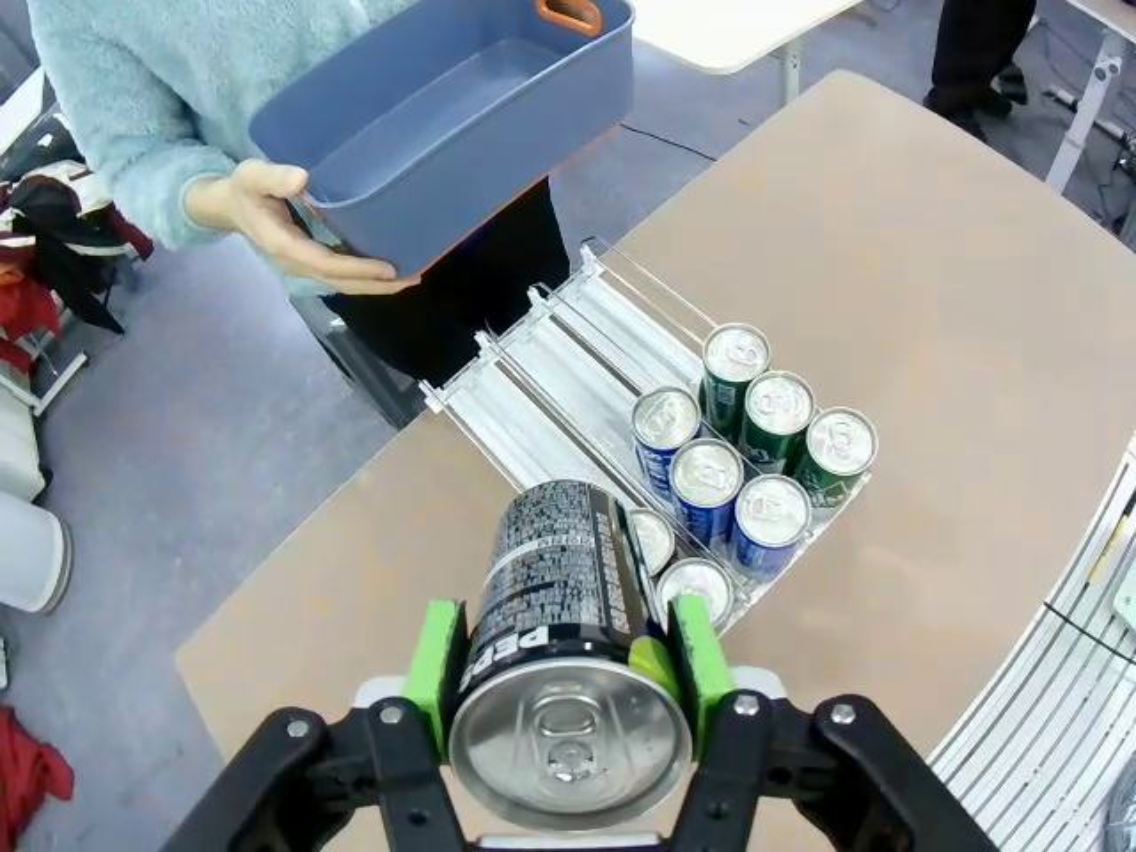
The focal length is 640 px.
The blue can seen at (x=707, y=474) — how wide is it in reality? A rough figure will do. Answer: about 4 cm
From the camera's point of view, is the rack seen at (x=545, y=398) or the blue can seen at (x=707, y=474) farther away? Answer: the rack
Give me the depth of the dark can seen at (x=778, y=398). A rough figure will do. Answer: about 45 cm
